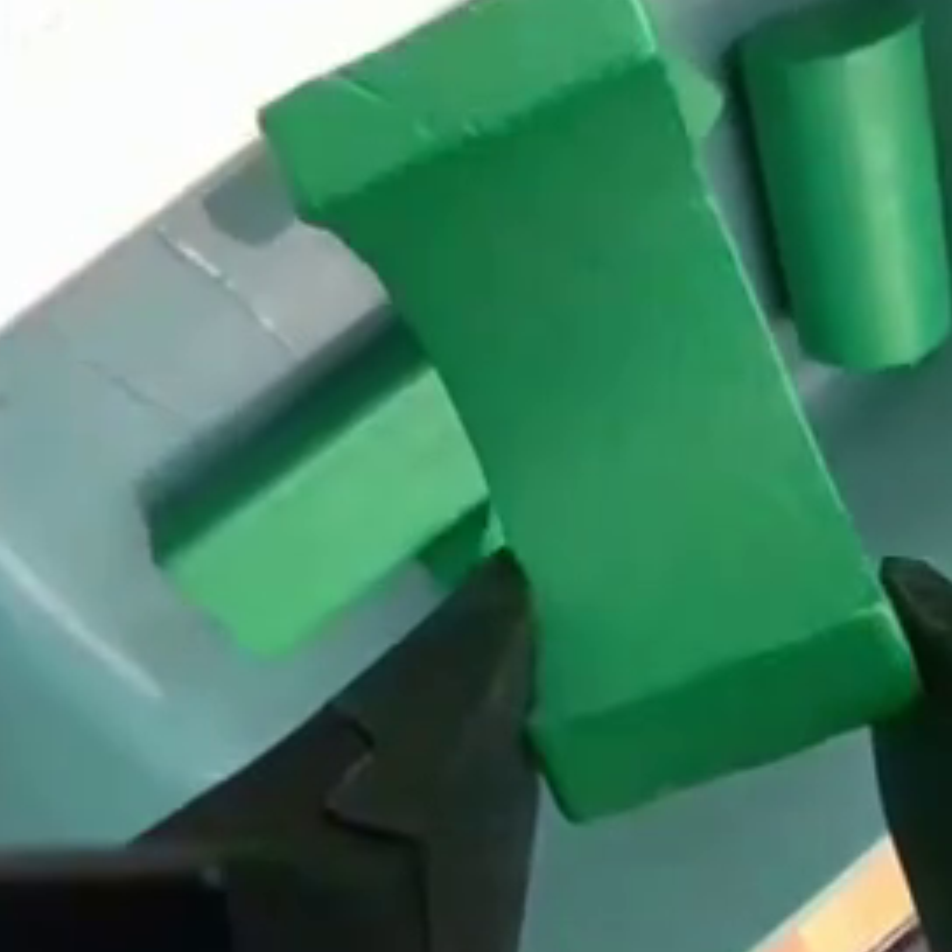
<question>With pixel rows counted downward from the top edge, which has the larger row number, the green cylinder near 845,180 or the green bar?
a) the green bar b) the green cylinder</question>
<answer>a) the green bar</answer>
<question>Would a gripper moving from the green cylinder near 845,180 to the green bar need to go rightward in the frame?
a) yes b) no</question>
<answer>b) no</answer>
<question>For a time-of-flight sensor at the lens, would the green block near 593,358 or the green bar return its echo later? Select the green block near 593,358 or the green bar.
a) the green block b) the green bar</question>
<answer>b) the green bar</answer>
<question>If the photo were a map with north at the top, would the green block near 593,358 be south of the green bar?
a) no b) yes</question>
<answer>a) no</answer>
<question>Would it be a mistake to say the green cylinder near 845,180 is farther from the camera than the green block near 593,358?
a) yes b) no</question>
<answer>b) no</answer>
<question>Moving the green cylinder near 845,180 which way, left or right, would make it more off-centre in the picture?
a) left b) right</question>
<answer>b) right</answer>
